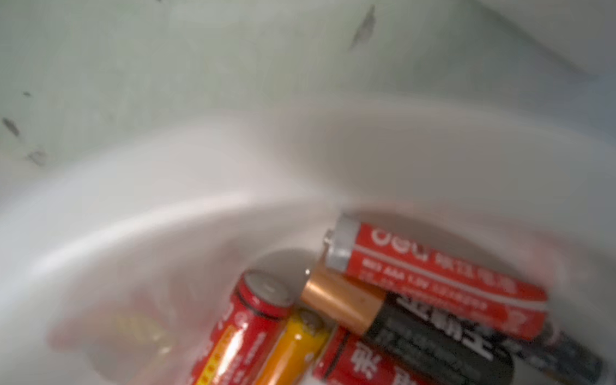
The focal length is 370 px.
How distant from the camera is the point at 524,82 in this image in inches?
3.27

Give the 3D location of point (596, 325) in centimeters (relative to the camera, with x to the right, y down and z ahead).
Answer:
(6.9, 2.9, 7.8)

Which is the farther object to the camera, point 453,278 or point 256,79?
point 256,79

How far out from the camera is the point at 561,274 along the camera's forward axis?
0.079 metres

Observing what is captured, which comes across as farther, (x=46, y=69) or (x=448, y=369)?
(x=46, y=69)

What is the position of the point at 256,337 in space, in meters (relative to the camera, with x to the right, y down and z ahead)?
(-0.011, 0.031, 0.080)

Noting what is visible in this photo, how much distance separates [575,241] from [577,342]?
0.074 feet

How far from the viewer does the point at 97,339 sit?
105mm

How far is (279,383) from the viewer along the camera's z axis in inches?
3.25

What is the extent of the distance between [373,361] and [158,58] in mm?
85

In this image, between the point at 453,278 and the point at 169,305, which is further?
the point at 169,305

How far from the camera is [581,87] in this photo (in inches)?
3.18

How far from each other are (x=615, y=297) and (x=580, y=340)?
0.040 ft

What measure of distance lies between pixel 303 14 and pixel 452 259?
6.2 centimetres

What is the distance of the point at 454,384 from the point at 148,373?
8.3 cm

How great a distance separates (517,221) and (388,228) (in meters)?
0.030

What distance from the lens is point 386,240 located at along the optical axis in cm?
7.7

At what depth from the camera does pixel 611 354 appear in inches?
3.05

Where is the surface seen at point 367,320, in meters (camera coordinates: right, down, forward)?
(0.013, 0.026, 0.076)

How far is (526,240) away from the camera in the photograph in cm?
8.0

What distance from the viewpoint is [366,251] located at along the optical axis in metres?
0.076
